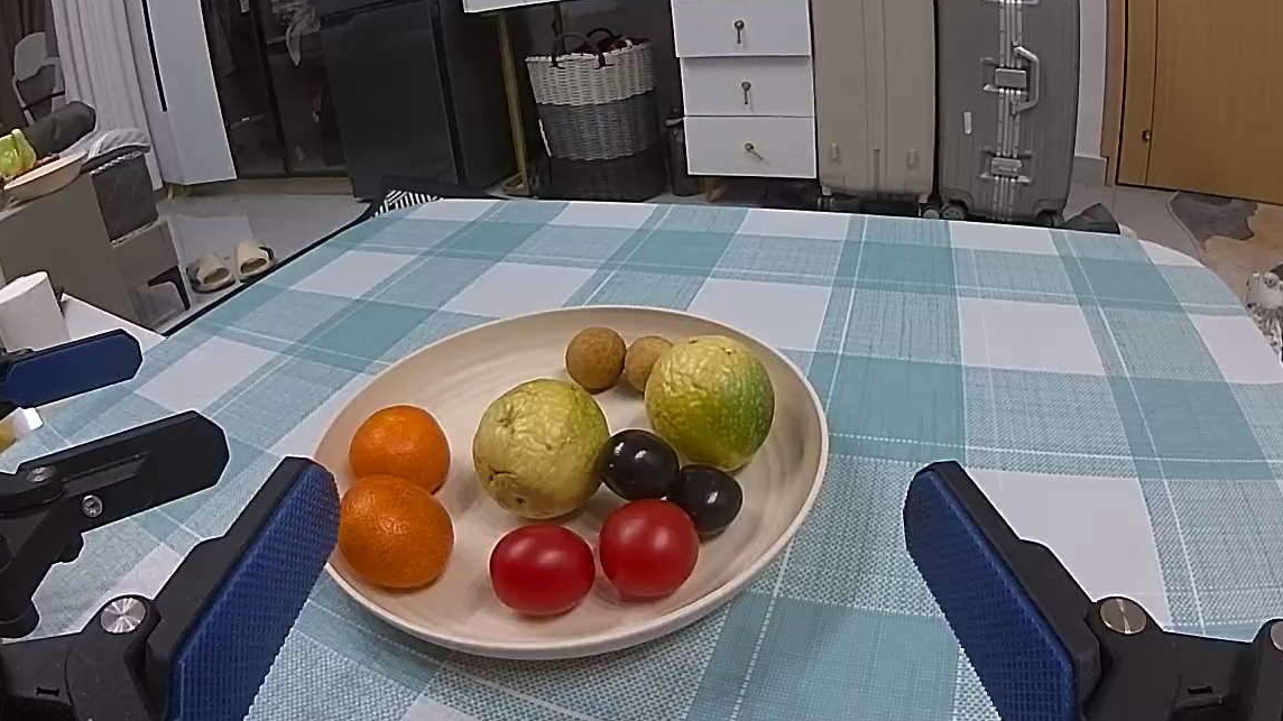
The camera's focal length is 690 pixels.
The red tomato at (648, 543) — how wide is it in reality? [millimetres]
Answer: 32 millimetres
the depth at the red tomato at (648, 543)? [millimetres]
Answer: 207 millimetres
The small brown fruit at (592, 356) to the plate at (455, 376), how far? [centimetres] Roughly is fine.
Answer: 7 centimetres
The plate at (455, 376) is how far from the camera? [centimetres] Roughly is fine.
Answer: 34 centimetres
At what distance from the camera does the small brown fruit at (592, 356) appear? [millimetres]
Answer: 325 millimetres
